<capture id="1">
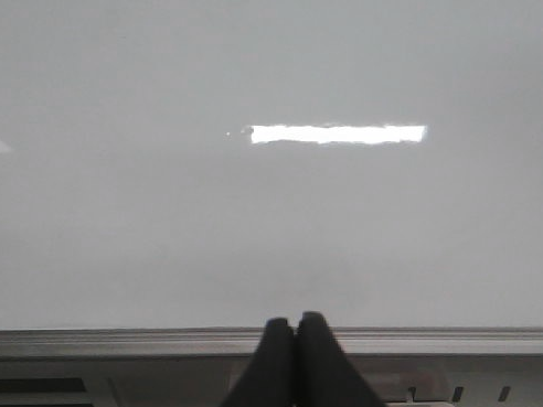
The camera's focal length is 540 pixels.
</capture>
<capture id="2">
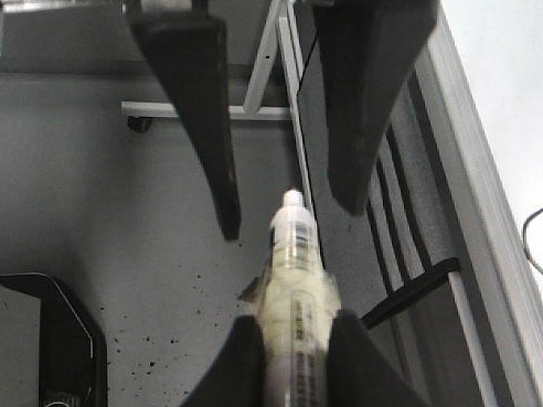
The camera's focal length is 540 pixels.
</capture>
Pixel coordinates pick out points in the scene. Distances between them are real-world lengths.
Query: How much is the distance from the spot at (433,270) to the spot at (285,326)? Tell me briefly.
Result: ~382 mm
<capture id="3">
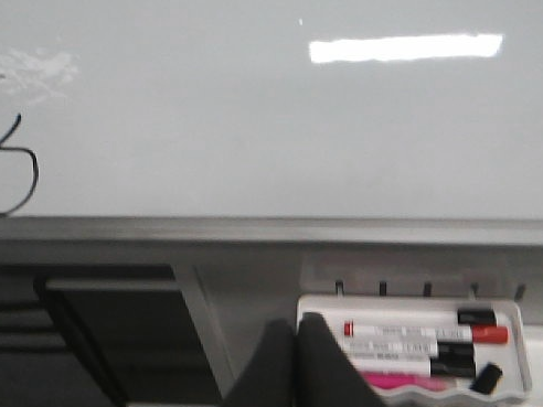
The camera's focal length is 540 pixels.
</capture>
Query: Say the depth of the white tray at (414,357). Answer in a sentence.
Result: It's 464 mm away.
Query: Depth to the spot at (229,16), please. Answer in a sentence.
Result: It's roughly 363 mm from the lens.
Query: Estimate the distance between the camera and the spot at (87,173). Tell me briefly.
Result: Roughly 408 mm from the viewpoint.
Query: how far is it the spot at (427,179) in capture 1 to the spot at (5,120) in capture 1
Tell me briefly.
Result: Roughly 270 mm.
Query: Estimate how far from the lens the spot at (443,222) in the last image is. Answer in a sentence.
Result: The depth is 373 mm.
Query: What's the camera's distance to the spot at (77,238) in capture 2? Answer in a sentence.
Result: It's roughly 1141 mm from the lens.
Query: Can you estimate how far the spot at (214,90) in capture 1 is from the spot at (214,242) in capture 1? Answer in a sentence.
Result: My estimate is 97 mm.
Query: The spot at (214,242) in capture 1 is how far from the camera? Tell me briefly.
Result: Close to 354 mm.
